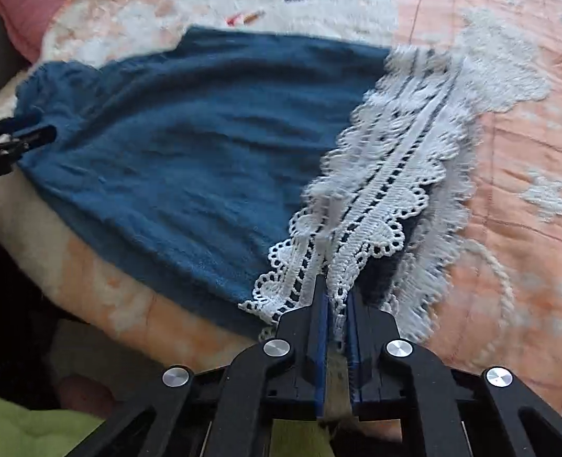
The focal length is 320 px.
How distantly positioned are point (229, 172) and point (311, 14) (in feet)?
0.742

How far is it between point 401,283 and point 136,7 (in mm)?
637

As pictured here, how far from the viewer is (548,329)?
0.348ft

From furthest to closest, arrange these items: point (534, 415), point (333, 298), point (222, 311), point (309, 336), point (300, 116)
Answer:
point (300, 116) → point (222, 311) → point (333, 298) → point (309, 336) → point (534, 415)

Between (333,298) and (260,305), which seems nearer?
(333,298)

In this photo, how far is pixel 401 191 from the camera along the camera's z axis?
5.61 inches

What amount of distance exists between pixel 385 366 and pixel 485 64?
0.851ft

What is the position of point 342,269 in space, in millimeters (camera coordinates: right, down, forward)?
(24, 16, 125)

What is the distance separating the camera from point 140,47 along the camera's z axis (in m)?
0.354

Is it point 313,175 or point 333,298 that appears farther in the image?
point 313,175

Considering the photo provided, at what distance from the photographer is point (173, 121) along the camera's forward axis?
0.707 feet

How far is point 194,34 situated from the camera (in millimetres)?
275

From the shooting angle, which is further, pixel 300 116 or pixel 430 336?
pixel 300 116

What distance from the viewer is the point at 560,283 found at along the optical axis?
0.112m

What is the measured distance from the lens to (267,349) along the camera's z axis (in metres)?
0.078

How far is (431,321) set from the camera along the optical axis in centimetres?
12.8

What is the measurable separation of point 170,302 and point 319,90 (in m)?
0.162

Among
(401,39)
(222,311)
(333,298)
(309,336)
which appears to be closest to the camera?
(309,336)

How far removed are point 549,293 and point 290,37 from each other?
25.5cm

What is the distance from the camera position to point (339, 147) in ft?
0.558

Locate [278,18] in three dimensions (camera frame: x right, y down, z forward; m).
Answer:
(-0.010, -0.226, 0.297)

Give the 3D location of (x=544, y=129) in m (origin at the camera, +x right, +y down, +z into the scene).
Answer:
(0.180, -0.067, 0.160)
